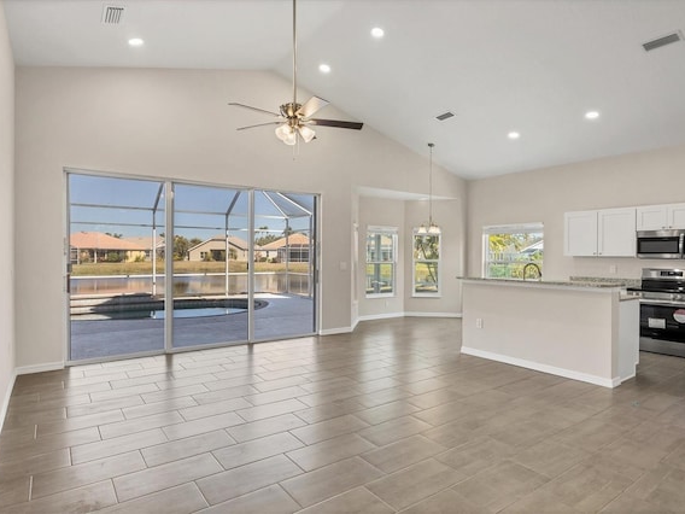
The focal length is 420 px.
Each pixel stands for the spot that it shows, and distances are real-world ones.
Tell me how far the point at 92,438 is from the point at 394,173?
6245 millimetres

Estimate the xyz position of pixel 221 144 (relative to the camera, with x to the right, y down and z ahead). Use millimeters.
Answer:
(-1709, -1589, 5855)

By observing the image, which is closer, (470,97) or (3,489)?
(3,489)

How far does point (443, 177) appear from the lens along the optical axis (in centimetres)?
867

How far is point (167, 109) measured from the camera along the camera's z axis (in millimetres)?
5430

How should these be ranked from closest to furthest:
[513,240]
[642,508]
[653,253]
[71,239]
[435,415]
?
[642,508], [435,415], [71,239], [653,253], [513,240]

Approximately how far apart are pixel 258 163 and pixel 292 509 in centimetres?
493

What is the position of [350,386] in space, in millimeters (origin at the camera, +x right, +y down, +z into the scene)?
(78, 1323, 4277)

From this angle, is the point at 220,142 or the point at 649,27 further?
the point at 220,142

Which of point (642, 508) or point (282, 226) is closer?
point (642, 508)

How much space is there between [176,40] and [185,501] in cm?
464

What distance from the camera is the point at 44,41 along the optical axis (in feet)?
13.7

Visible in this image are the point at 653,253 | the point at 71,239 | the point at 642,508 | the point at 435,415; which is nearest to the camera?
the point at 642,508

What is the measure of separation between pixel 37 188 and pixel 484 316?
5.63 meters

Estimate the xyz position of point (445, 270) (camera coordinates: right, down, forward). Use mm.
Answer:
(2217, 298, 9077)

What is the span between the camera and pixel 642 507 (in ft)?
7.55

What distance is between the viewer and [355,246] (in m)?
7.48

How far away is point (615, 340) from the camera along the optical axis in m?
4.42

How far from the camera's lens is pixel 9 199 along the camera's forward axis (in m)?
4.01

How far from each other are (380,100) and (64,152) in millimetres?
4334

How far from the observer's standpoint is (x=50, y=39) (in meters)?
4.15

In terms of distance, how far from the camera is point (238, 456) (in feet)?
9.14

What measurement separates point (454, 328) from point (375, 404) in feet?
13.9
